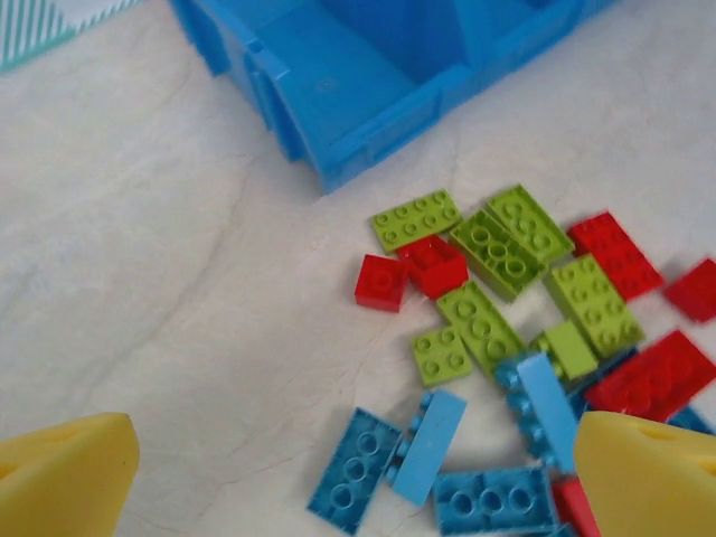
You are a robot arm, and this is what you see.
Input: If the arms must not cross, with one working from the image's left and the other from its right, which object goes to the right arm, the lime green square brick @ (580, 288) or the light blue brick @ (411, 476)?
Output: the lime green square brick
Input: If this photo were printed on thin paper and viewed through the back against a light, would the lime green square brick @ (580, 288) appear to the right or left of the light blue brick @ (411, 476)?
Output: left
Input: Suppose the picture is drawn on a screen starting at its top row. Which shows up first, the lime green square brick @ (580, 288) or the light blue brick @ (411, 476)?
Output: the lime green square brick
